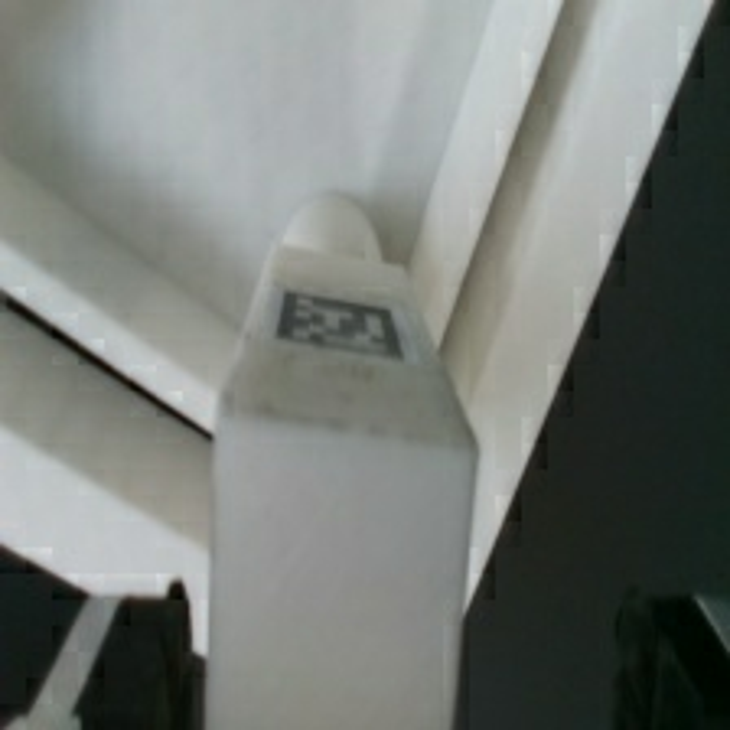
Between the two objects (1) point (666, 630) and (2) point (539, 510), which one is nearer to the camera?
(1) point (666, 630)

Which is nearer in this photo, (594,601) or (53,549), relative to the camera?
(53,549)

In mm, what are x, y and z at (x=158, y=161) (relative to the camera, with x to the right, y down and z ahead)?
(-57, -30, 138)

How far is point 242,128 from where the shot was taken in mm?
138

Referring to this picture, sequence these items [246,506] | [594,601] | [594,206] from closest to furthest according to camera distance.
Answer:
[246,506], [594,206], [594,601]

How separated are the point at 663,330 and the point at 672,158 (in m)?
0.03

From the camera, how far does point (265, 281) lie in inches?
3.71

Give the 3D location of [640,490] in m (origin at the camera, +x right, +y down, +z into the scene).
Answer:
(0.097, 0.026, 0.185)

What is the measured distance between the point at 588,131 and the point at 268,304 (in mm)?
82

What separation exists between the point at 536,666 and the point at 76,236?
177 millimetres

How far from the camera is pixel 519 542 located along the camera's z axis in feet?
0.61

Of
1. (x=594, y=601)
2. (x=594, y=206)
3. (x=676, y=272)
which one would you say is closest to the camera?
(x=594, y=206)

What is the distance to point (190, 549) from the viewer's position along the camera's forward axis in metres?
0.14

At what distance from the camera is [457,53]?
0.14 metres

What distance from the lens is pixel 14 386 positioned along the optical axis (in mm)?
128

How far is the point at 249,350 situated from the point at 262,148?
81 mm

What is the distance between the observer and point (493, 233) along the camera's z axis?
0.426 feet

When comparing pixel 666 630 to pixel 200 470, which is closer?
pixel 666 630

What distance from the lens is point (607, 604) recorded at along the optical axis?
7.76 inches

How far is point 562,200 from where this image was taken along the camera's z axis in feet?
0.41

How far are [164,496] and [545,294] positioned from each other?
10.5cm

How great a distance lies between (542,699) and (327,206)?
0.14m

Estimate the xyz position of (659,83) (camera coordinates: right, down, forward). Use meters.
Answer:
(0.067, -0.036, 0.120)
